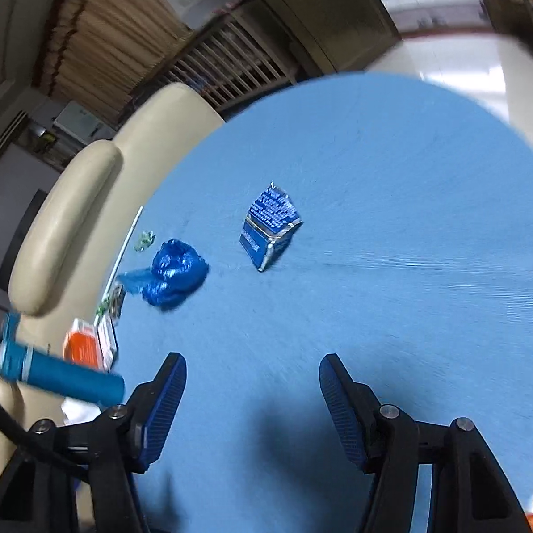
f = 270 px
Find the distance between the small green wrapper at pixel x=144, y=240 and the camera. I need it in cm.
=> About 54.6 cm.
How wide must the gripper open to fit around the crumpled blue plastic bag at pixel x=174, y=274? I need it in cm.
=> Close to 7.2 cm.
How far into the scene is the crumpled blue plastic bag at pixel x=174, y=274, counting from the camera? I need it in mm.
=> That's 336 mm.
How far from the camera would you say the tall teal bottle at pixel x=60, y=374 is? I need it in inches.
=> I'd estimate 12.5 in.
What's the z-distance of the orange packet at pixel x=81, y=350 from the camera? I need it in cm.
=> The depth is 44.3 cm.
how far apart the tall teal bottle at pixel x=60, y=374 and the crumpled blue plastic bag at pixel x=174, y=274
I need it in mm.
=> My estimate is 234 mm.
